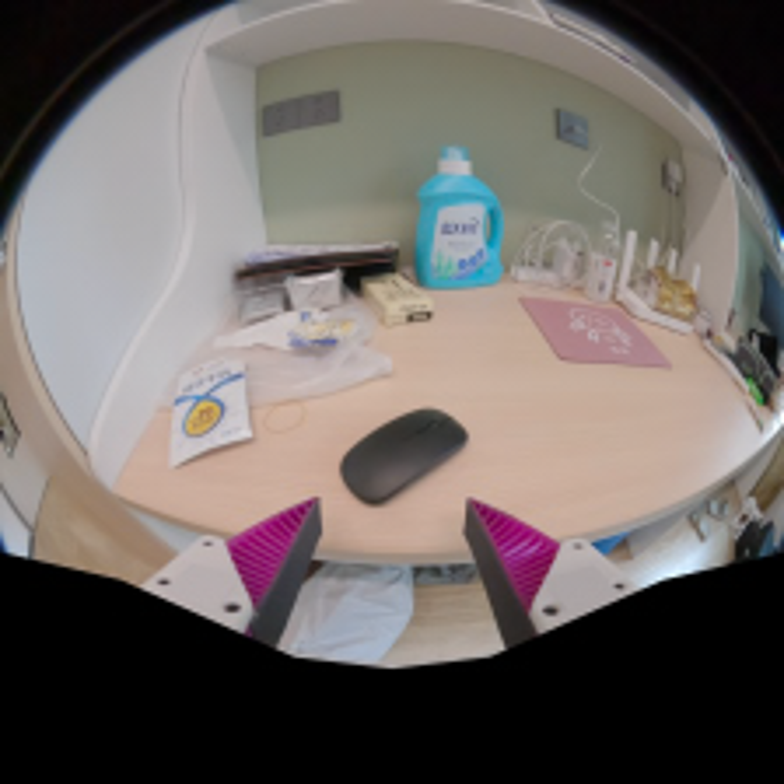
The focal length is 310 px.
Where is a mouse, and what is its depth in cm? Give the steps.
Position in the image: (407, 446)
Edges: (385, 427), (419, 477)
Size in the image = √((419 - 385)² + (477 - 427)²) = 60 px
Actual size ≈ 5.0 cm
Depth = focal length × actual size / size in the image = 310 × 5.0 / 60 = 25.8 cm
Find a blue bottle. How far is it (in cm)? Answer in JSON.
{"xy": [460, 222], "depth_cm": 46.2}
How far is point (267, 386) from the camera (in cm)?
32.0
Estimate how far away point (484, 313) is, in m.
0.463
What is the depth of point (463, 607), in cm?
74.1
